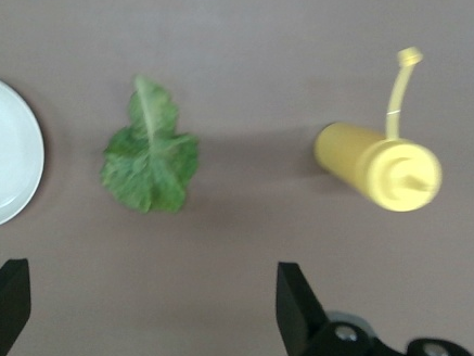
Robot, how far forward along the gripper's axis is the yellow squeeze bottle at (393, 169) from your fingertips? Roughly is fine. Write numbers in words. one hundred eighty-nine millimetres
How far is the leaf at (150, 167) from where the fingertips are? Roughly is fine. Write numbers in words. three hundred fifty-one millimetres
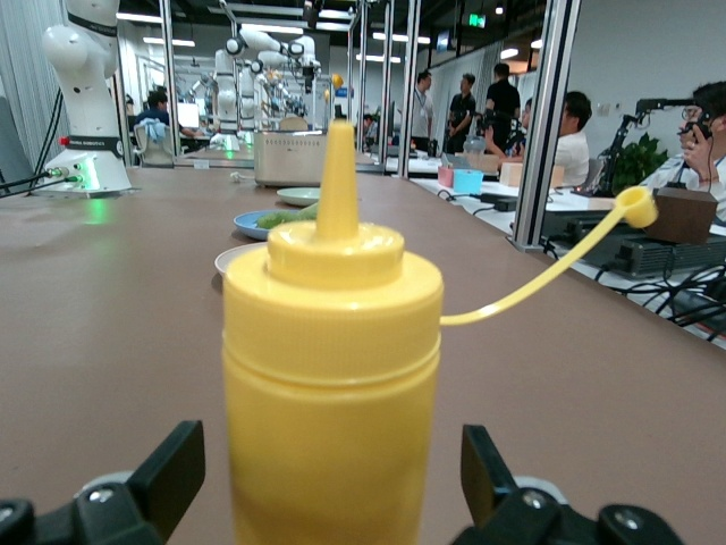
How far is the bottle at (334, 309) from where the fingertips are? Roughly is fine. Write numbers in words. seventy-five millimetres
